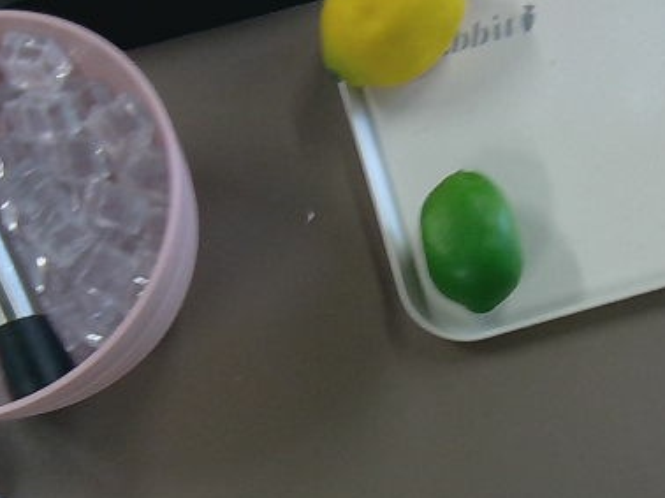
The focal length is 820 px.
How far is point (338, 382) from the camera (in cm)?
42.3
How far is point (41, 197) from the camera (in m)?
0.394
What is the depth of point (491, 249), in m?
0.383
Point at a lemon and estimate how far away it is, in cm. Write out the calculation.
Location: (394, 4)
Endpoints: (321, 14), (463, 14)
Span in the image = 463 - 321 = 142 px
Actual span: about 7.4 cm
Distance = focal length * actual span / span in the image = 820 * 7.4 / 142 = 42.7 cm
